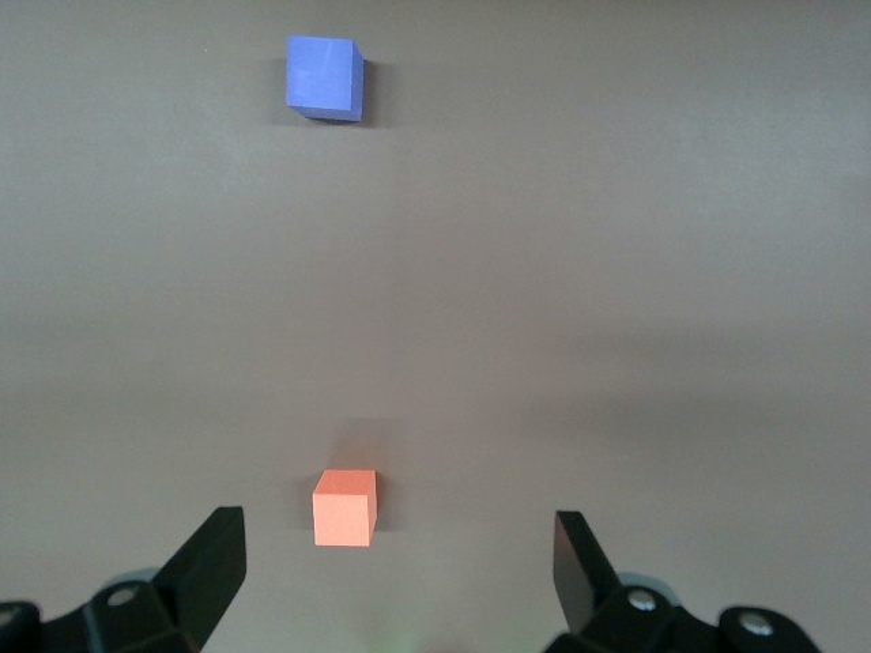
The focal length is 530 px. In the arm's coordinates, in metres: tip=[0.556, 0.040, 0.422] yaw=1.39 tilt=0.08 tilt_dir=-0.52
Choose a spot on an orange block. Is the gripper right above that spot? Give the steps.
Orange block: at (343, 497)
Where the gripper would land: (435, 309)
Gap right in the image ≈ -0.102 m
Gap up in the image ≈ -0.200 m
Image right, in the arm's axes = (cos(yaw), sin(yaw)) = (cos(1.39), sin(1.39)) = (0.180, 0.984)
Image up, in the arm's axes = (-sin(yaw), cos(yaw)) = (-0.984, 0.180)
Move = gap right · image right + gap up · image up = -0.102 · (0.180, 0.984) + (-0.200) · (-0.984, 0.180) = (0.178, -0.136) m
New position = tip + move = (0.556, 0.040) + (0.178, -0.136) = (0.734, -0.096) m
Length of the move = √(0.178² + (-0.136)²) = 0.224 m
Lined up (within 0.02 m)? 0.224 ≥ 0.02, so no
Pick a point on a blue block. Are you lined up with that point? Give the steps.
Blue block: at (324, 67)
Where the gripper would land: (435, 309)
Gap right in the image ≈ -0.097 m
Gap up in the image ≈ 0.232 m
Image right, in the arm's axes = (cos(yaw), sin(yaw)) = (cos(1.39), sin(1.39)) = (0.180, 0.984)
Image up, in the arm's axes = (-sin(yaw), cos(yaw)) = (-0.984, 0.180)
Move = gap right · image right + gap up · image up = -0.097 · (0.180, 0.984) + 0.232 · (-0.984, 0.180) = (-0.246, -0.054) m
New position = tip + move = (0.556, 0.040) + (-0.246, -0.054) = (0.310, -0.014) m
Length of the move = √((-0.246)² + (-0.054)²) = 0.252 m
Lined up (within 0.02 m)? 0.252 ≥ 0.02, so no
